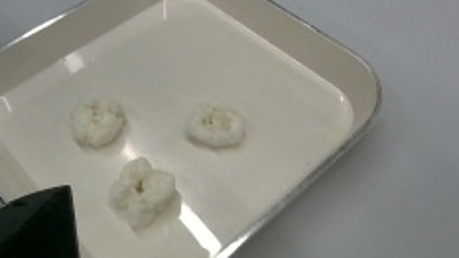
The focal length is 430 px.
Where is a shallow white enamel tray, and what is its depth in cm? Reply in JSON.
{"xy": [178, 40], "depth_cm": 22.3}
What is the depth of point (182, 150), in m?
0.185
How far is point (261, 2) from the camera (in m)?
0.214
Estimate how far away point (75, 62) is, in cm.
21.8
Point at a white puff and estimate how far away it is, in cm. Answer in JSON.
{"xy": [97, 117], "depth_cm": 18.2}
